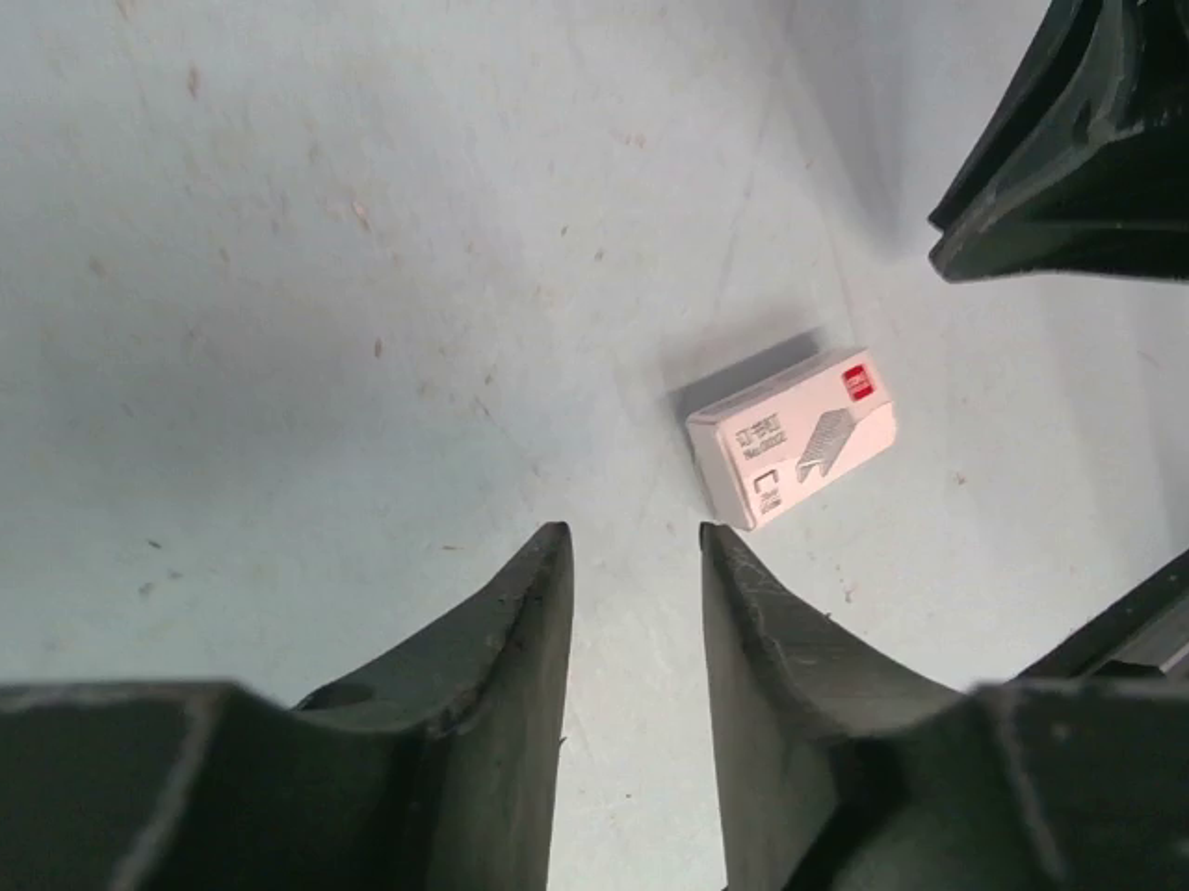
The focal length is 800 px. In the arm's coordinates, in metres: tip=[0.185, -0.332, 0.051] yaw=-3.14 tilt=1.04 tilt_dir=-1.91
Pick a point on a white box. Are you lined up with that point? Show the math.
White box: pixel (805, 426)
Where the gripper would land if lowered vertically: (542, 535)
Error right in the image ≈ 0.063 m
Error up in the image ≈ 0.027 m
Image right, in the arm's axes = (cos(yaw), sin(yaw)) = (cos(-3.14), sin(-3.14)) = (-1.000, -0.002)
Image up, in the arm's axes = (-sin(yaw), cos(yaw)) = (0.002, -1.000)
Move = error right * image right + error up * image up = 0.063 * (-1.000, -0.002) + 0.027 * (0.002, -1.000) = (-0.063, -0.027) m
New position = tip + move = (0.185, -0.332) + (-0.063, -0.027) = (0.122, -0.359) m
Distance to move = sqrt((-0.063)^2 + (-0.027)^2) = 0.069 m
Lined up (within 0.02 m)? 0.069 >= 0.02, so no
